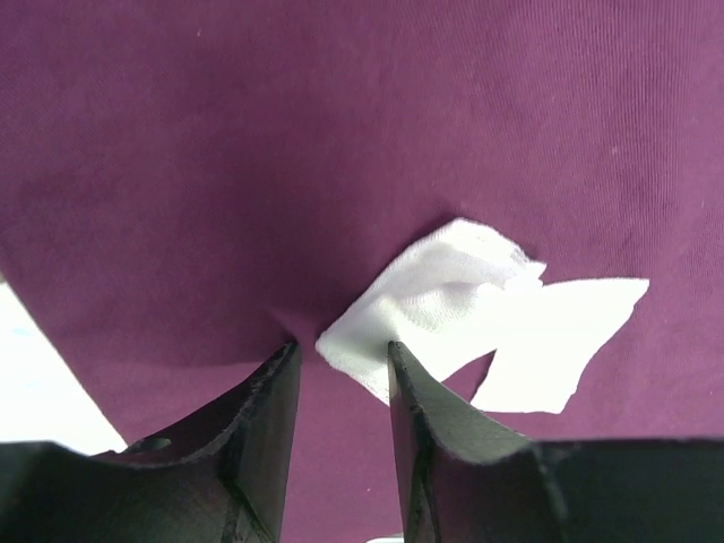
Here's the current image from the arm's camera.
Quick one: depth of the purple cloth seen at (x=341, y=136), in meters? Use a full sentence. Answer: Along the camera's viewing axis, the purple cloth seen at (x=341, y=136) is 0.101 meters out.
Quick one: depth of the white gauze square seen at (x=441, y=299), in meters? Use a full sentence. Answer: Along the camera's viewing axis, the white gauze square seen at (x=441, y=299) is 0.141 meters out.
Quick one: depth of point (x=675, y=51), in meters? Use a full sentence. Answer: Along the camera's viewing axis, point (x=675, y=51) is 0.102 meters out.
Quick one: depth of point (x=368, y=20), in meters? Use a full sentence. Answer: Along the camera's viewing axis, point (x=368, y=20) is 0.086 meters out.
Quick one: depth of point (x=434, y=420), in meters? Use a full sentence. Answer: Along the camera's viewing axis, point (x=434, y=420) is 0.084 meters out.
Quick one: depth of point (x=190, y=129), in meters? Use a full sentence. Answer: Along the camera's viewing axis, point (x=190, y=129) is 0.094 meters out.
